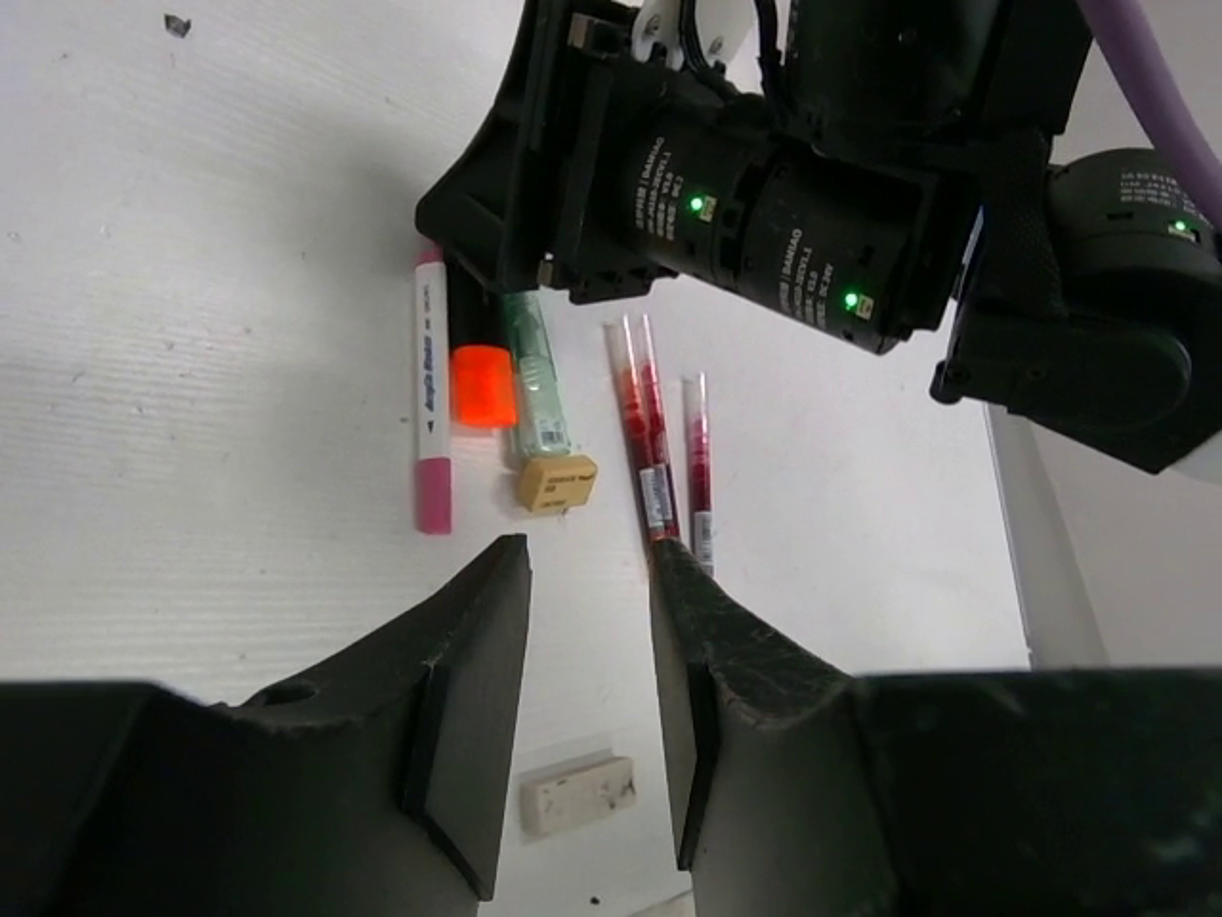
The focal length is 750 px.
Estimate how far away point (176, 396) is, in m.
0.246
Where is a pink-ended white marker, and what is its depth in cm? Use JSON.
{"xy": [434, 486], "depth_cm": 29.9}
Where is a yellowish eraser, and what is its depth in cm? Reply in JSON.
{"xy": [554, 486], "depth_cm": 32.8}
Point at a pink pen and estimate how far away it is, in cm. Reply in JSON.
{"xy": [694, 386], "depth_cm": 43.6}
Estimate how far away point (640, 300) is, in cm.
41.8
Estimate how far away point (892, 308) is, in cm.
21.5
